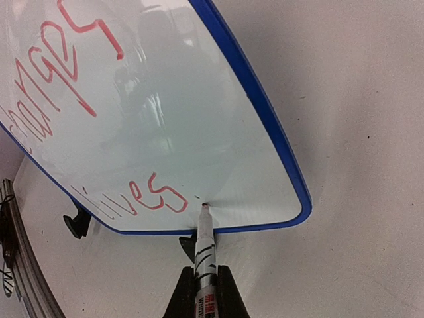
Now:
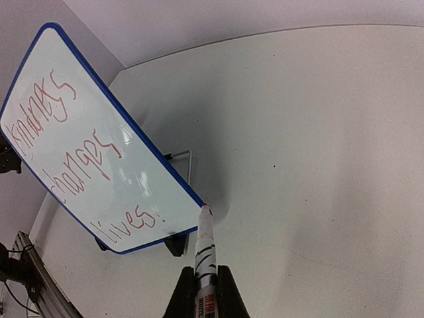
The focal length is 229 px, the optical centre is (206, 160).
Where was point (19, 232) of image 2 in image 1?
[4, 179]
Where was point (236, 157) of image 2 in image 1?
[305, 109]
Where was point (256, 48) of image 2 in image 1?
out of view
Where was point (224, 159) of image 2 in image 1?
[286, 109]
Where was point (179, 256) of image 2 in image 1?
hidden
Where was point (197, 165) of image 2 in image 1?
hidden
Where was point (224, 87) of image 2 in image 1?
[282, 11]
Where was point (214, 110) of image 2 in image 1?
[267, 36]
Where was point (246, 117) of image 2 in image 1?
[320, 53]
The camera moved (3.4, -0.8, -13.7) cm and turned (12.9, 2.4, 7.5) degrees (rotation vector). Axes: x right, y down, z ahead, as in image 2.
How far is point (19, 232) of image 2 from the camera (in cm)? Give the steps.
In image 1: (4, 179)
Lens distortion: too large to triangulate
Estimated depth ≈ 56.5 cm
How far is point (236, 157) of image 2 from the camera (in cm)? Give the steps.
In image 1: (305, 109)
Lens distortion: too large to triangulate
Estimated depth ≈ 33.8 cm
